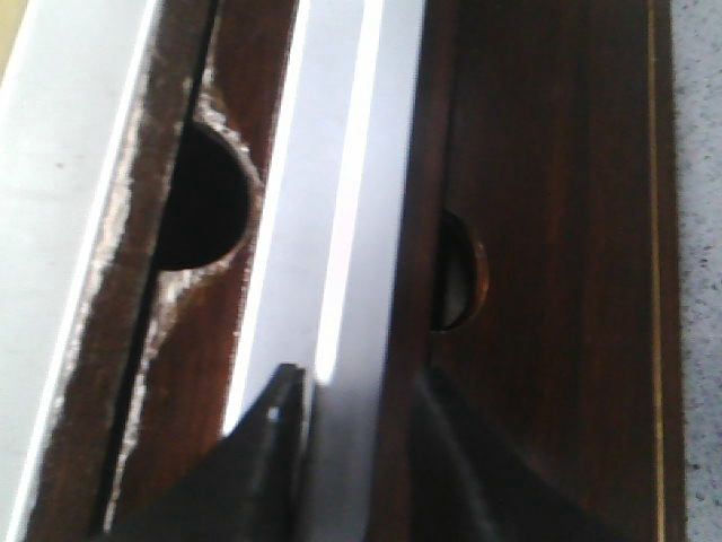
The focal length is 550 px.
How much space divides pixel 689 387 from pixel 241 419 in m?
0.189

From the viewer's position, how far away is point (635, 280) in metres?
0.213

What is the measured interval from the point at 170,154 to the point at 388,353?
0.074m

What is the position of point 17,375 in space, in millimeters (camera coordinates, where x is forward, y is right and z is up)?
(124, -76, -28)

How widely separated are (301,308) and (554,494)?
0.239ft

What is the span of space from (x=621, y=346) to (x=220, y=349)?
0.476 ft

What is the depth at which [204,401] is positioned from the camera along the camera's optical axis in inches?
5.21

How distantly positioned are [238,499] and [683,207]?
0.225 m

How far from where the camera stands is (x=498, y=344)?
18.0 centimetres

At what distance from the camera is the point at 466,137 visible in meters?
0.192

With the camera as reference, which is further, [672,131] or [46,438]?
[672,131]

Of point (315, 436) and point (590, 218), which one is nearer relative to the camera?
point (315, 436)

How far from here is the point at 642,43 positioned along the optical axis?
0.802 ft

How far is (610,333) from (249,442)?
0.525 ft

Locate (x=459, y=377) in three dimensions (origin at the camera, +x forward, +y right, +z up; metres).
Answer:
(0.171, 0.030, -0.040)

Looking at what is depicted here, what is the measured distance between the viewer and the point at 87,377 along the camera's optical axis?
12.4 centimetres

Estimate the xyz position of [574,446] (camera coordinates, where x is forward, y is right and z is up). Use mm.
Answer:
(185, 70, -65)

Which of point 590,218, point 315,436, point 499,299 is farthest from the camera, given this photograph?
point 590,218

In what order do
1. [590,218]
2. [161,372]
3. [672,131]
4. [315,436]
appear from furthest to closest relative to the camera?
1. [672,131]
2. [590,218]
3. [161,372]
4. [315,436]

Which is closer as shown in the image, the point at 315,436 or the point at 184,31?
the point at 315,436

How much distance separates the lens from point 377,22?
0.142 m

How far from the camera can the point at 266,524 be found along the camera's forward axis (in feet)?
0.246

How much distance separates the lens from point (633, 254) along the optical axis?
8.49 inches
